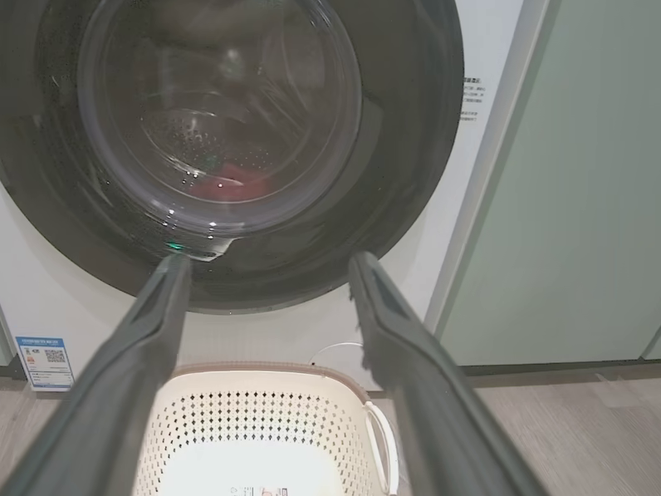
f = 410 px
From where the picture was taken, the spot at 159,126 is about 44.3 centimetres away.
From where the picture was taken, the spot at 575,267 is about 63.8 centimetres away.
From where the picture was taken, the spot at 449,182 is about 50.8 centimetres away.
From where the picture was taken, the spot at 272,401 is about 60.0 centimetres away.
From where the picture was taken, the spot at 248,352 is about 62.0 centimetres away.
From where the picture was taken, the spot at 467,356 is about 71.3 centimetres away.
